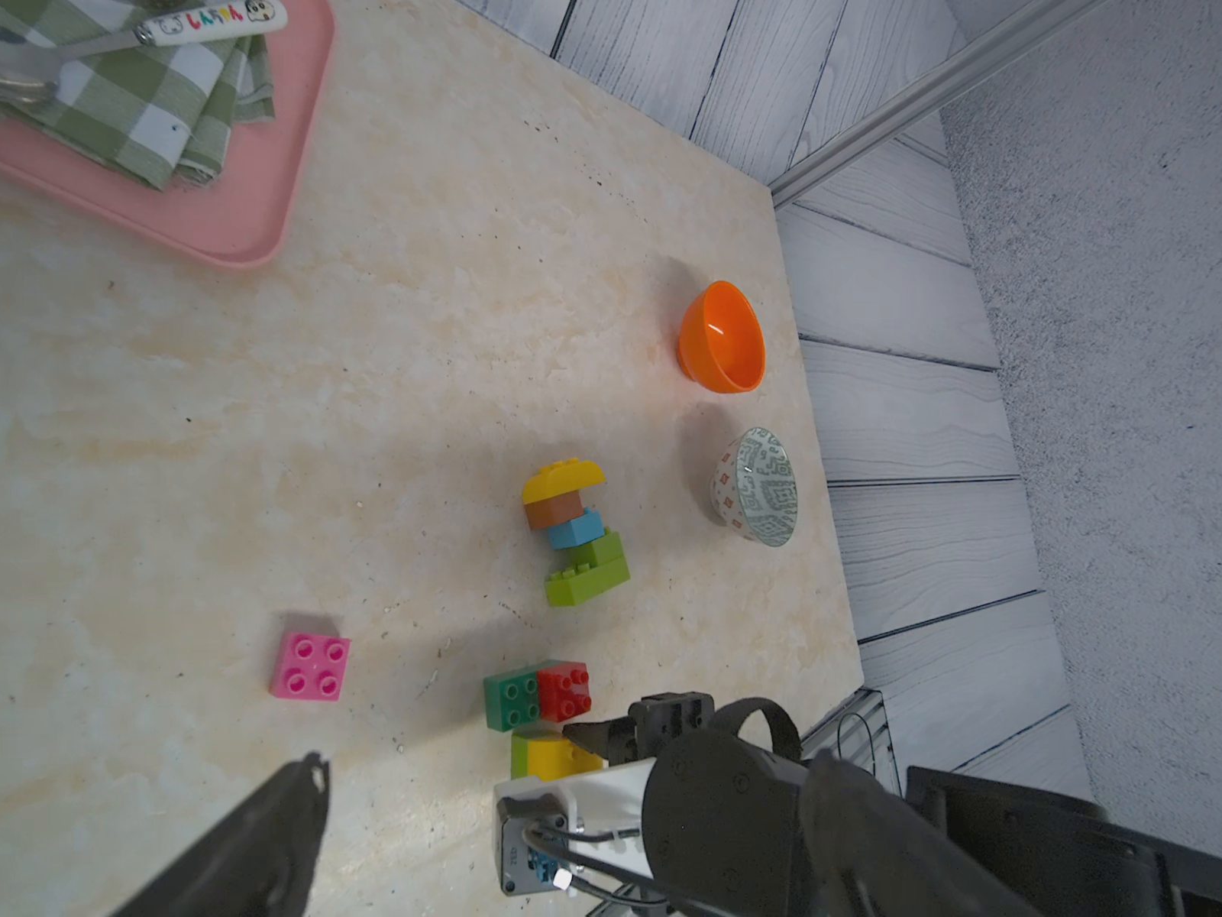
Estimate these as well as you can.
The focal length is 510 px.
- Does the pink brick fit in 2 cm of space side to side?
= No
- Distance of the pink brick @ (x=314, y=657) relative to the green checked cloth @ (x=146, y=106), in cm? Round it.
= 28
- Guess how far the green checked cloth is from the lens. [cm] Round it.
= 26
